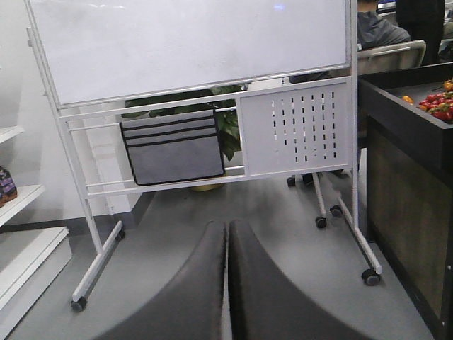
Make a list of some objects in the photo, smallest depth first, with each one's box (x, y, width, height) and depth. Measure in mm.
red fruit: [432, 110, 17, 12], 1072 mm
black display counter: [358, 63, 95, 277], 1142 mm
white rolling whiteboard: [26, 0, 324, 104], 1356 mm
white perforated panel: [240, 83, 113, 93], 1447 mm
gray storage bin: [120, 110, 104, 76], 1462 mm
white shelf: [0, 227, 71, 112], 1638 mm
white shelf: [0, 185, 45, 43], 1659 mm

